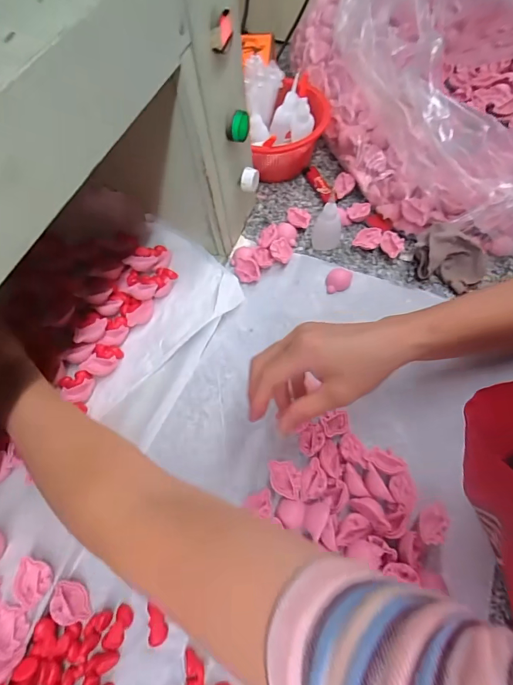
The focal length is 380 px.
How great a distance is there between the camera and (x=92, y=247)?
1.504ft

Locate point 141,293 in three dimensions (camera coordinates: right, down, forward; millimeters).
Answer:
(-126, -53, 415)

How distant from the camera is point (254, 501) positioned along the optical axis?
346 mm

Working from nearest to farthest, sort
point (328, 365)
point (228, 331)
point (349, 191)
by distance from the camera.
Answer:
point (328, 365) < point (228, 331) < point (349, 191)

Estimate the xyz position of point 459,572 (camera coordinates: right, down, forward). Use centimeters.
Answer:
(17.1, 19.3, 32.0)

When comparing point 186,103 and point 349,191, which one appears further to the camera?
point 349,191

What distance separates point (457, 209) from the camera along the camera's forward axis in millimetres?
454

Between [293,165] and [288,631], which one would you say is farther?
[293,165]

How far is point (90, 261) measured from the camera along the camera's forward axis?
1.442 ft

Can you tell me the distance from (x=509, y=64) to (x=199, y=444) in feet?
2.317

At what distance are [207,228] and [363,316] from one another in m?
0.205

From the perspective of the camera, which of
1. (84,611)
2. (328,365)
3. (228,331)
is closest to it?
(328,365)

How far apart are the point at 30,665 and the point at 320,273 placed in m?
0.453

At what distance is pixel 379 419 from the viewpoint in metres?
0.382

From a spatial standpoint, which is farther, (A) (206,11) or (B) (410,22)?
(B) (410,22)

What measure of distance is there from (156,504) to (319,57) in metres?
0.619

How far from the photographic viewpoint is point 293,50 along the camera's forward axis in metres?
0.597

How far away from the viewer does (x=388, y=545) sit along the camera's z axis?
0.316 meters

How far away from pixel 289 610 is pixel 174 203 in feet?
1.270

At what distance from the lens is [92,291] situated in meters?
0.415

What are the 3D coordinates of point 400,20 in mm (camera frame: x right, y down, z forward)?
(226, -505, 599)

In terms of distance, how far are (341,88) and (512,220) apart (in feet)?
0.967

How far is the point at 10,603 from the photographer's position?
1.000 ft
